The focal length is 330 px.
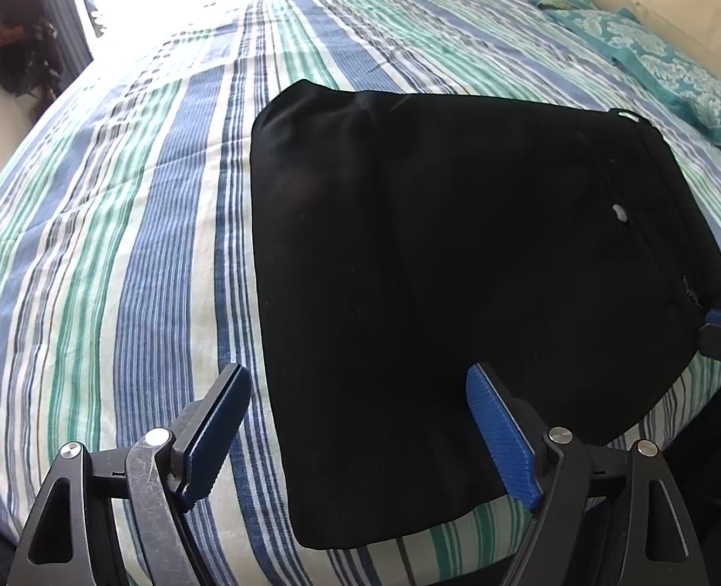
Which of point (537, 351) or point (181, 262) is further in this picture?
point (181, 262)

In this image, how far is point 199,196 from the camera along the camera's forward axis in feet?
0.697

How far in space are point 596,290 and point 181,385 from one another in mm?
204

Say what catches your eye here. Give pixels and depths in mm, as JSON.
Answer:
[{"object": "striped bed", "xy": [107, 257], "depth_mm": 188}]

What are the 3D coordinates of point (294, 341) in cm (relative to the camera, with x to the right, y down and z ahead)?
(-2.5, 1.8, 12.2)

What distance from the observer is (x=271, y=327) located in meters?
0.129

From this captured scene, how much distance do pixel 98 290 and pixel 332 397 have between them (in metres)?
0.182

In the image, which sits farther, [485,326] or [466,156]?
[466,156]

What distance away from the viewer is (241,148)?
0.242m

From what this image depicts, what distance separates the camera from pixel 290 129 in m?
0.179

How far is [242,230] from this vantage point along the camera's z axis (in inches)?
7.53

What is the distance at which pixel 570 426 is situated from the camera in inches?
4.17

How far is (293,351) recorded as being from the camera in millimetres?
120

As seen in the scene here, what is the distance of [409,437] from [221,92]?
399 millimetres

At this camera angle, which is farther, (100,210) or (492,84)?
(492,84)

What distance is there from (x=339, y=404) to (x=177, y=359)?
93mm

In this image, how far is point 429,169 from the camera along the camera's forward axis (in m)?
0.157

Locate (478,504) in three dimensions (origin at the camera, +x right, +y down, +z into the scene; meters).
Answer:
(0.043, 0.078, 0.098)
